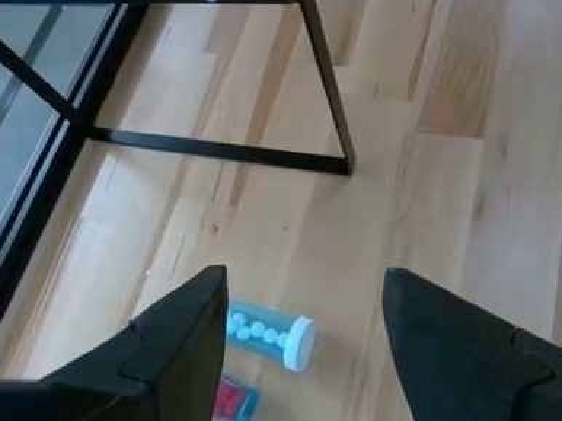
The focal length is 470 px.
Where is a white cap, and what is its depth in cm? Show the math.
Position in the image: (302, 335)
Endpoints: (291, 370), (308, 319)
Size in the image = √((308 − 291)² + (370 − 319)²) = 54 px
Real size ≈ 2.5 cm
Distance from the camera = focal length × real size ÷ size in the image = 470 × 2.5 ÷ 54 = 21.8 cm
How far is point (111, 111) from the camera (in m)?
0.352
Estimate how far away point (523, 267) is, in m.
0.230
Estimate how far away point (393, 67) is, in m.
0.297
